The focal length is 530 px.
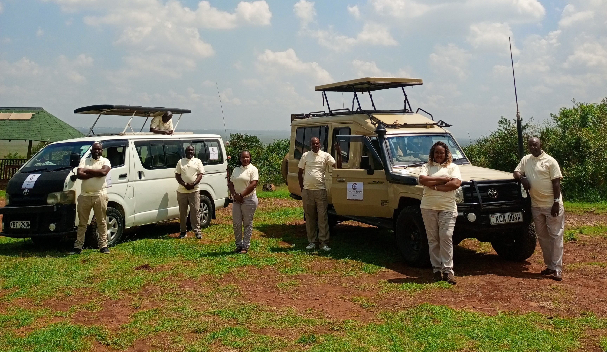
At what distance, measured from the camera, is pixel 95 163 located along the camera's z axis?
847cm

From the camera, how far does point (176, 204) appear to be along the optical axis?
34.6ft

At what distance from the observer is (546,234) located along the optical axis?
700cm

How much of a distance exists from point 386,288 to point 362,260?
1565 millimetres

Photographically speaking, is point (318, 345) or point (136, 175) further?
point (136, 175)

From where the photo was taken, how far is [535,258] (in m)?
8.14

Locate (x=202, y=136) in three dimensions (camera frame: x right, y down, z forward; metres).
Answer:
(-2.16, -0.85, 11.31)

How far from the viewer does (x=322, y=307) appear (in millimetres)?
5715

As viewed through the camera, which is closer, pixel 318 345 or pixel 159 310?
pixel 318 345

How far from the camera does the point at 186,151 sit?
1003 cm

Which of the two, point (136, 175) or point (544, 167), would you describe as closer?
point (544, 167)

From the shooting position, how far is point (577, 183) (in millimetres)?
15820

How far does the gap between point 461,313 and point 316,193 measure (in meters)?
3.74

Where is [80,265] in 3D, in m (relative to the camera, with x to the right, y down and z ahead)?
(-3.29, 1.32, 7.77)

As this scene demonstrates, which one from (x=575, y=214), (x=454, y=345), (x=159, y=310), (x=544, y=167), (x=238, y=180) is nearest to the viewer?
(x=454, y=345)

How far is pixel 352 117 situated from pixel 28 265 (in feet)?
18.8

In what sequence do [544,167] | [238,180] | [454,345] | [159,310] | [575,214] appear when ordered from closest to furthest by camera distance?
[454,345], [159,310], [544,167], [238,180], [575,214]

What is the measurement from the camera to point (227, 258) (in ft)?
26.8

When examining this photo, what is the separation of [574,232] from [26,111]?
23.1m

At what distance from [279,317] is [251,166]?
11.5 ft

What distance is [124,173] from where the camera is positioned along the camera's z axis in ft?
31.1

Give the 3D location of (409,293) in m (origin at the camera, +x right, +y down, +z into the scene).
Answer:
(1.24, 1.36, 6.15)

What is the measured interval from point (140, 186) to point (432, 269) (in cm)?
551
